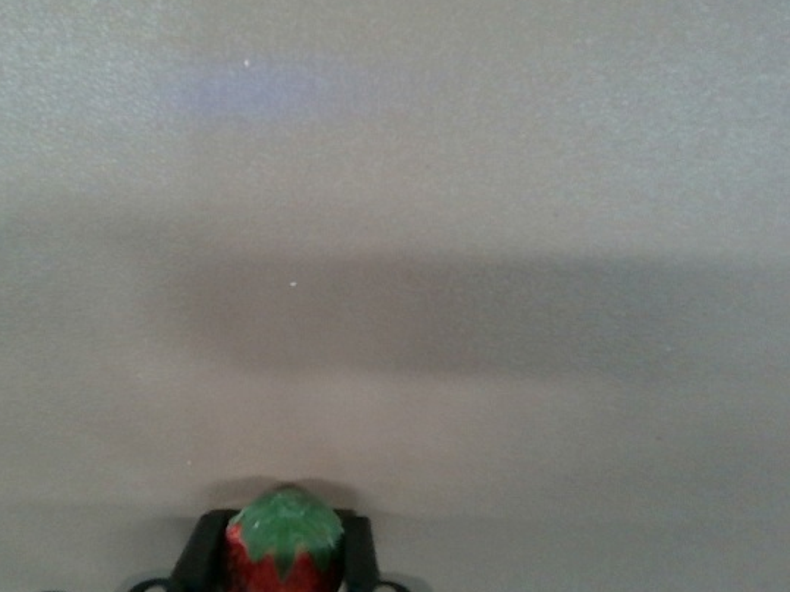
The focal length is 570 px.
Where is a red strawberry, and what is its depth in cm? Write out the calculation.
Position in the image: (283, 560)
Edges: (224, 556), (340, 556)
Size in pixels = 340 − 224 = 116 px
True size ≈ 2.9 cm
Depth = focal length × true size / size in pixels = 570 × 2.9 / 116 = 14.2 cm
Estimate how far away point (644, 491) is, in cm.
15.7
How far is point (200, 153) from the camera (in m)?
0.132
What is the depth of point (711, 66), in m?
0.128
